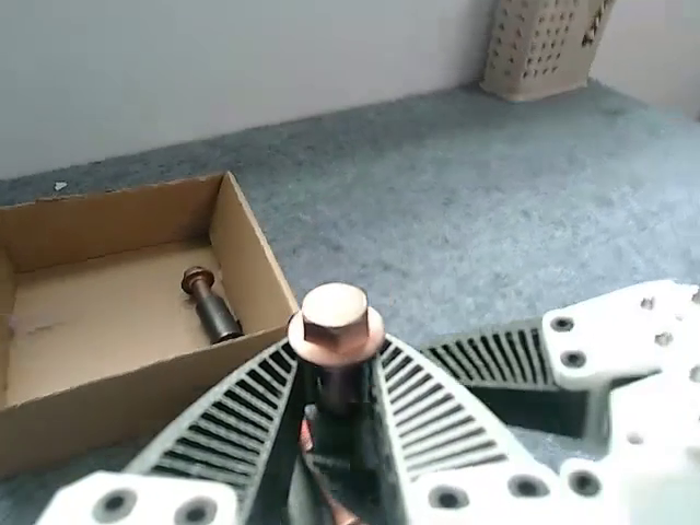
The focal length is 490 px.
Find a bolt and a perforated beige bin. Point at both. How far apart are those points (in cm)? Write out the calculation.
Bolt: pixel (334, 319), depth ≈ 10.1 cm
Perforated beige bin: pixel (541, 45), depth ≈ 55.3 cm
Offset in the image plane ≈ 33.5 cm
Depth offset = 55.3 - 10.1 = 45.2 cm
Distance = √(offset in the image plane² + depth offset²) = √(33.5² + 45.2²) = 56.3 cm
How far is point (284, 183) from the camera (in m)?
0.427
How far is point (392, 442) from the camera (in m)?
0.085
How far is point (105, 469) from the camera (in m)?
0.229
